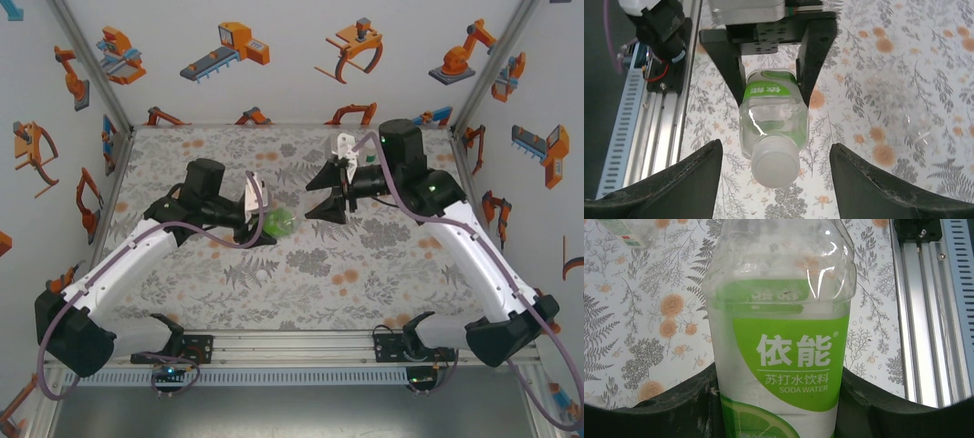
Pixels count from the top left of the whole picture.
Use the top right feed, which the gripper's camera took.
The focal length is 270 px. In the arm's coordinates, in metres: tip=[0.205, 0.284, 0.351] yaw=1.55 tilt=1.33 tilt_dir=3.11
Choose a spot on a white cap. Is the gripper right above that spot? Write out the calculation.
White cap: at (776, 163)
Going straight down, the gripper lands at: (774, 161)
Gap right in the picture ~ 0.001 m
Gap up in the picture ~ 0.000 m
Picture right, in the arm's axes = (cos(yaw), sin(yaw)) = (cos(1.55), sin(1.55)) = (0.021, 1.000)
Picture up, in the arm's axes = (-sin(yaw), cos(yaw)) = (-1.000, 0.021)
Move = gap right * picture right + gap up * picture up = 0.001 * (0.021, 1.000) + 0.000 * (-1.000, 0.021) = (0.000, 0.001) m
New position = tip + move = (0.205, 0.284) + (0.000, 0.001) = (0.205, 0.285) m
Distance to move = sqrt(0.000**2 + 0.001**2) = 0.001 m
Lined up (within 0.02 m)? 0.001 < 0.02, so yes
